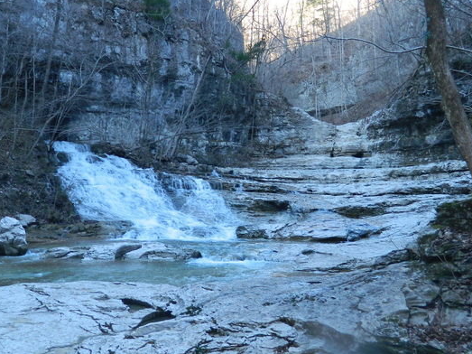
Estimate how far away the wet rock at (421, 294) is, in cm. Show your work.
Edge pixels: (402, 292), (439, 292)
Actual span ≈ 30.7 cm
Span in the image = 439 - 402 = 37 px
Focal length ≈ 410 px
Distance from the camera = focal length * actual span / span in the image = 410 * 30.7 / 37 = 340.2 cm
